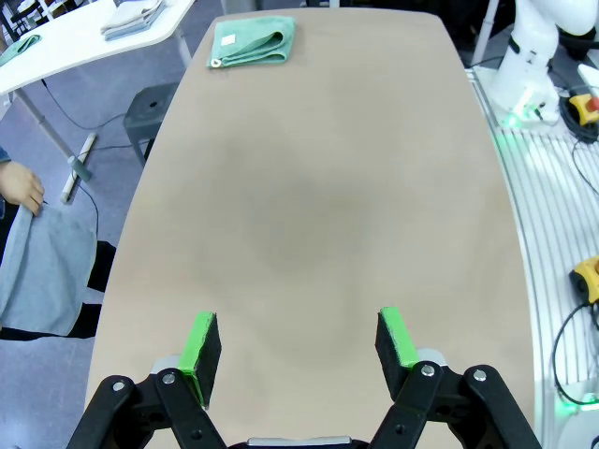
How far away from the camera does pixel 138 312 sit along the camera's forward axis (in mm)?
420

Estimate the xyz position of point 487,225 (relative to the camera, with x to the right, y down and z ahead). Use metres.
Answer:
(0.272, -0.007, 0.437)

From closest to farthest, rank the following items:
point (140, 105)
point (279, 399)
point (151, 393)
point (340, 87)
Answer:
point (151, 393) < point (279, 399) < point (340, 87) < point (140, 105)

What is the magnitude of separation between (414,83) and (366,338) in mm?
478

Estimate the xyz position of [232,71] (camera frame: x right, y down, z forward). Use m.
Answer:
(-0.136, -0.329, 0.641)

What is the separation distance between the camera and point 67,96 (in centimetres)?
214.9

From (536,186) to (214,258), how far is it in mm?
678

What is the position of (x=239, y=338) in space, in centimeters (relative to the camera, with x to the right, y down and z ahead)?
(-7.2, 13.1, 39.7)

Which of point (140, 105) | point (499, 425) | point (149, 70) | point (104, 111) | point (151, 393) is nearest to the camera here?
point (499, 425)

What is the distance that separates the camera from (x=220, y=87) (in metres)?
0.62

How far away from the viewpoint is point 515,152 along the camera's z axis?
66.3 cm

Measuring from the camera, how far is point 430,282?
0.41 metres

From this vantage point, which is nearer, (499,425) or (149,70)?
(499,425)

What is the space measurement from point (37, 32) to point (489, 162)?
185.8 centimetres

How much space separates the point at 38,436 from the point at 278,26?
194.3 centimetres

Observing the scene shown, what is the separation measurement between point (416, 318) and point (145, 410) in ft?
1.19

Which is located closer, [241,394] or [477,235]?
[241,394]

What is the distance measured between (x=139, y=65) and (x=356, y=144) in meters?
2.44

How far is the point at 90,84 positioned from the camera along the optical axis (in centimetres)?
218.0

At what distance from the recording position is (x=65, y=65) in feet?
2.65

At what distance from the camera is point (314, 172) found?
500 mm

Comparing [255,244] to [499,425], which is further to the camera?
[255,244]

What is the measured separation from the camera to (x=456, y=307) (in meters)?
0.39
